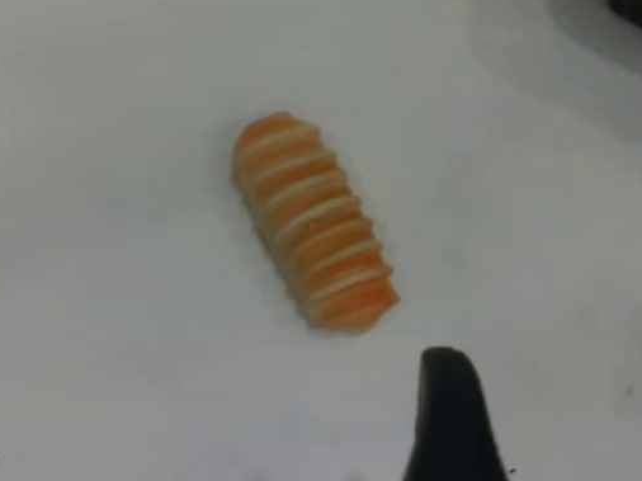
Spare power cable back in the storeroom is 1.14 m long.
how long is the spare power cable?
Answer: 1.14 m
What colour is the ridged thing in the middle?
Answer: It's orange with paler cream stripes across it.
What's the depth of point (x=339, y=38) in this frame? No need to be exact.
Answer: about 55 cm
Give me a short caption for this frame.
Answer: Ridged item on a pale surface
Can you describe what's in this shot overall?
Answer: A single oblong orange piece with pale ridges lies on a plain light grey surface. A dark finger-like shape, probably part of the gripper, comes up from the bottom edge, and another dark bit shows in the top right corner. The image is a little soft and there's not much else in view.
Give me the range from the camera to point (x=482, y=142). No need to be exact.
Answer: about 53 cm
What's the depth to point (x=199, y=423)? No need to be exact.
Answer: about 46 cm
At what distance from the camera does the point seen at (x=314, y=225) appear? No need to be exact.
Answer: about 46 cm
